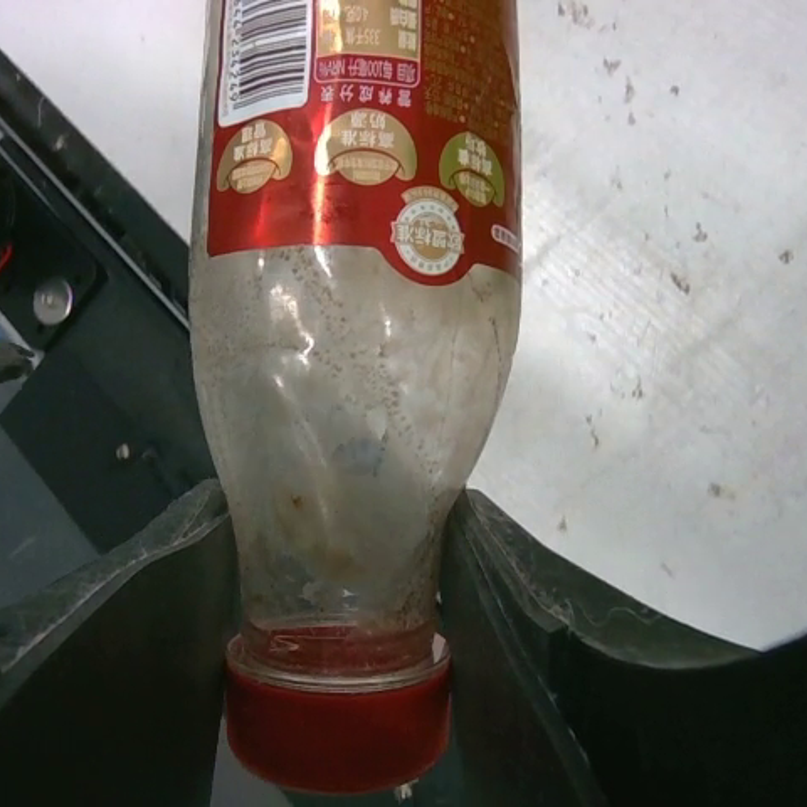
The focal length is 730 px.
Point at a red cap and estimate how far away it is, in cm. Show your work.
Position in the image: (330, 743)
Opposite edges: (225, 712), (448, 728)
Span in pixels = sqrt((448 - 225)**2 + (728 - 712)**2) = 224 px
True span ~ 3.6 cm
Depth = focal length * true span / span in pixels = 730 * 3.6 / 224 = 11.7 cm
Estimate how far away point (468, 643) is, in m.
0.111
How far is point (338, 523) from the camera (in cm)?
11.2
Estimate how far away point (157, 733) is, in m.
0.085
